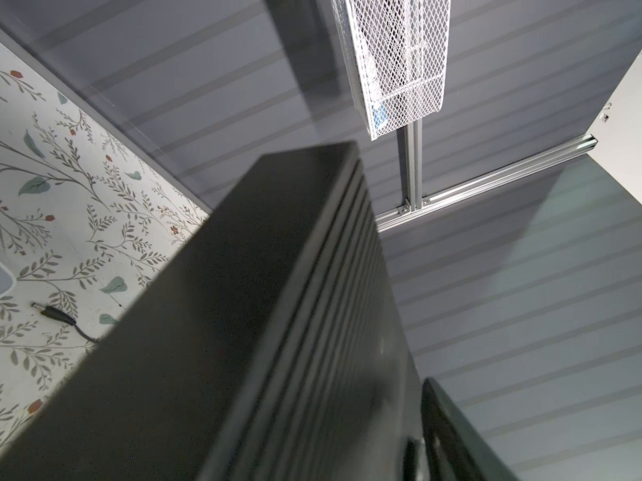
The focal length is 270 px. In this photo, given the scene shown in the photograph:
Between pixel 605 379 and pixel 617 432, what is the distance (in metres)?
0.081

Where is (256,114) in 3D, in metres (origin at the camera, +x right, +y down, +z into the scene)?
(-0.107, -0.201, 0.471)

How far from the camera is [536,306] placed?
1.865 ft

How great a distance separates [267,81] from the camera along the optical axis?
43.2cm

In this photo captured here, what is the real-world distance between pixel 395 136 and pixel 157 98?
1.387ft

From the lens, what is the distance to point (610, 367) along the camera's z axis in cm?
48.3

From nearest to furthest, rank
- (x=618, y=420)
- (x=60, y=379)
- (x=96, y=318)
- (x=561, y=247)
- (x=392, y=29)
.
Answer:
(x=60, y=379), (x=96, y=318), (x=392, y=29), (x=618, y=420), (x=561, y=247)

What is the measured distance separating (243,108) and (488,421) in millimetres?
719

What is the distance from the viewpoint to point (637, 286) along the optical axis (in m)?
0.518

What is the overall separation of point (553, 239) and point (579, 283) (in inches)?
4.33

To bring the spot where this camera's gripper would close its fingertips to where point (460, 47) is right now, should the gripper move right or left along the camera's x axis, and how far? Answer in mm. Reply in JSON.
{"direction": "right", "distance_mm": 227}

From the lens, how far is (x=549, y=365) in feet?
1.697

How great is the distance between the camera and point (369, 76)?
0.352 meters

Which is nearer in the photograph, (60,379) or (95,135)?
(60,379)

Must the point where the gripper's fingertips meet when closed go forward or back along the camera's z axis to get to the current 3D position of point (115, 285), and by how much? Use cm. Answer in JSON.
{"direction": "forward", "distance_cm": 24.5}

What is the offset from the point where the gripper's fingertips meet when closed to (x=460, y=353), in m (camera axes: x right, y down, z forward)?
(0.308, 0.187, 0.489)

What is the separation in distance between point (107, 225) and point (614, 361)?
2.894 feet

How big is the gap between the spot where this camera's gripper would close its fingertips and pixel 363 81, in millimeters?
320

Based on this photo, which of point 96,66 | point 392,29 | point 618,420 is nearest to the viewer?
point 392,29

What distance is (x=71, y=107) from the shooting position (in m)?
0.364

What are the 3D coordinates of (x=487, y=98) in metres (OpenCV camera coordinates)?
(0.338, -0.269, 0.520)

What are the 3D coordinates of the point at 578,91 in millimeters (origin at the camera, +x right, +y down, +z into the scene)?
(560, -304, 544)

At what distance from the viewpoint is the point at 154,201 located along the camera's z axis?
1.454ft

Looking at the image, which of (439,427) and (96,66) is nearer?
(439,427)

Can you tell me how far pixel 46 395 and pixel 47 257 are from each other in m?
0.118

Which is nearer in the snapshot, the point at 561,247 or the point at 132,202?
the point at 132,202

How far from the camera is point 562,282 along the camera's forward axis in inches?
22.47
